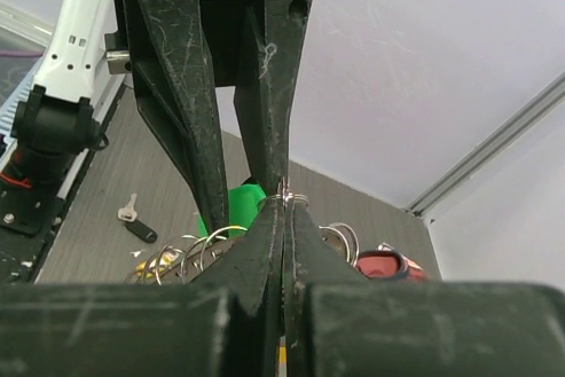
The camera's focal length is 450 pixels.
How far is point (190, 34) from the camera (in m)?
0.146
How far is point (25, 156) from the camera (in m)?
0.540
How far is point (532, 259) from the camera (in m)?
0.787
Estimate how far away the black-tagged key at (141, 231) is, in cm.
59.6
